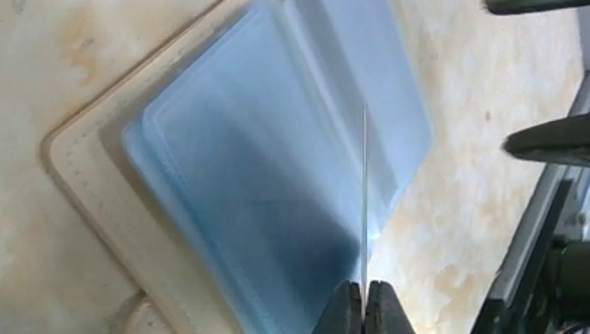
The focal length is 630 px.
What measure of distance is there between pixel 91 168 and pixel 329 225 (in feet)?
0.28

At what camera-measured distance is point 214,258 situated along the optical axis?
0.16m

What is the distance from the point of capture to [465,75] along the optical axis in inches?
12.91

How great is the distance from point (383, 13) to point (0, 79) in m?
0.15

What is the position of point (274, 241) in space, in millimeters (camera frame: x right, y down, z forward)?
(-5, 21, 179)

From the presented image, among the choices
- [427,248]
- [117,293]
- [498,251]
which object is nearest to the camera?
[117,293]

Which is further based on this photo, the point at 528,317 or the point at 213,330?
the point at 528,317

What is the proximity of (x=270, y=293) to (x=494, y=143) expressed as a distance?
0.23 metres

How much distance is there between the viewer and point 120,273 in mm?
146

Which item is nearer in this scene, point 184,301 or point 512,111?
point 184,301

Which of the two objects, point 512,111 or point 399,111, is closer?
point 399,111

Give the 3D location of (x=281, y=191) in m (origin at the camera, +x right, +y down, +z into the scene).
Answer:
(-0.003, 0.007, 0.183)

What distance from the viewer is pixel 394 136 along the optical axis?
0.25m

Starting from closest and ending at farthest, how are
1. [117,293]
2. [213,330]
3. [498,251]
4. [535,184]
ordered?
[117,293] < [213,330] < [498,251] < [535,184]

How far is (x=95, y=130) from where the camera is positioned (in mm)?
141

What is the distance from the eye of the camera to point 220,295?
0.561ft

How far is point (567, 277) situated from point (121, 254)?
34.4 centimetres

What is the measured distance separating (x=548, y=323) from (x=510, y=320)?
46 millimetres

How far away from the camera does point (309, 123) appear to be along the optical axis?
0.20m

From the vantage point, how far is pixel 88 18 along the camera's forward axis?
14.4cm

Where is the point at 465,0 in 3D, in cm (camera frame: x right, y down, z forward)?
(9.1, -8.8, 33.2)

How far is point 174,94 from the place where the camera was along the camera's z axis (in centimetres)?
15.0

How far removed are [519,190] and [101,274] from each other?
0.32m
